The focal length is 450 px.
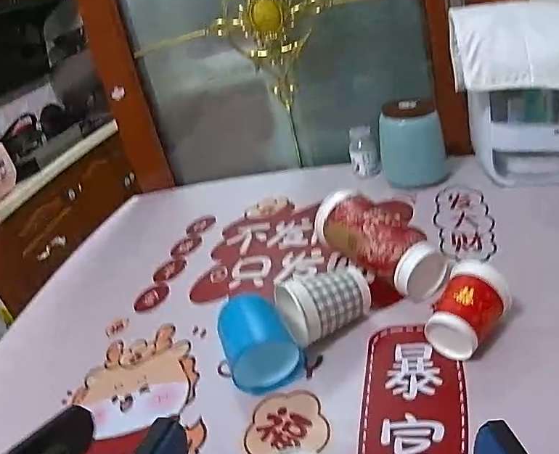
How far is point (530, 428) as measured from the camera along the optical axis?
31.4 centimetres

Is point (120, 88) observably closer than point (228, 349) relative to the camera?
No

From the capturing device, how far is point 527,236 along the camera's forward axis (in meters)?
0.557

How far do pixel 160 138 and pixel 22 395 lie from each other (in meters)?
0.675

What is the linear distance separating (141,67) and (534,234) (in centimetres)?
86.9

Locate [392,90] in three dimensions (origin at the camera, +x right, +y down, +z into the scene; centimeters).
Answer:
(22.2, -28.8, 87.1)

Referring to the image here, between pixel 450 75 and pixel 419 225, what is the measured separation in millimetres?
352

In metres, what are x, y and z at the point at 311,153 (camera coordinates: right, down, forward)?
(0.068, -0.166, 0.991)

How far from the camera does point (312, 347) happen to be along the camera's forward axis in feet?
1.565

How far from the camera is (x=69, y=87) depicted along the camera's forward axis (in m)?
2.427

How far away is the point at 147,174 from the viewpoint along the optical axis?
3.489 ft

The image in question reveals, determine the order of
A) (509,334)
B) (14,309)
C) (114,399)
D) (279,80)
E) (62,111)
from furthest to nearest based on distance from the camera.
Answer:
(62,111), (14,309), (279,80), (114,399), (509,334)

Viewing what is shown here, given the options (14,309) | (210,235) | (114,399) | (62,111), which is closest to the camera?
(114,399)

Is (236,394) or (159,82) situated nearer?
(236,394)

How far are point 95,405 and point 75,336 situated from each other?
0.575 feet

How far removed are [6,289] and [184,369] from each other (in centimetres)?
129.5

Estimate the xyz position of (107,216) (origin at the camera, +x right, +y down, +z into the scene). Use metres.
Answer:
(-0.844, -0.078, 2.089)

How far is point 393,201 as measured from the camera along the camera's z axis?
0.726 metres

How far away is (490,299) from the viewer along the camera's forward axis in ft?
1.297

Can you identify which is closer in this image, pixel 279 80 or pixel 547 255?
pixel 547 255

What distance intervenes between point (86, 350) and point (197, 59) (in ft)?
2.111

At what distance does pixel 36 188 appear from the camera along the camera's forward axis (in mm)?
1647

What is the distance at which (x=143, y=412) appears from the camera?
452 millimetres
